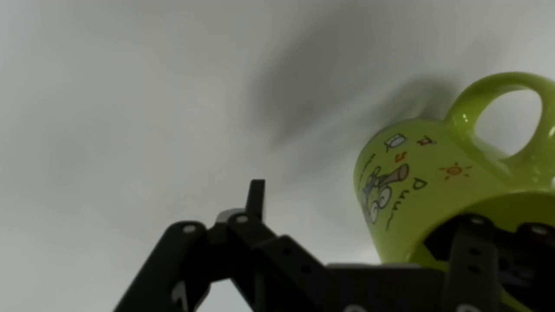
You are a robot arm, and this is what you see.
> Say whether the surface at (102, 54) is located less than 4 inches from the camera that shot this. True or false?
false
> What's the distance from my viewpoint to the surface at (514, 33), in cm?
about 17.8 centimetres
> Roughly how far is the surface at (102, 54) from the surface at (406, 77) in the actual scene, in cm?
about 18.0 centimetres
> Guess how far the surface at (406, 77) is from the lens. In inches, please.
about 7.4 inches
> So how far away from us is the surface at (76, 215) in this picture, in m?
about 0.233 metres
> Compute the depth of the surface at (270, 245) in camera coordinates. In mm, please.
about 97 millimetres
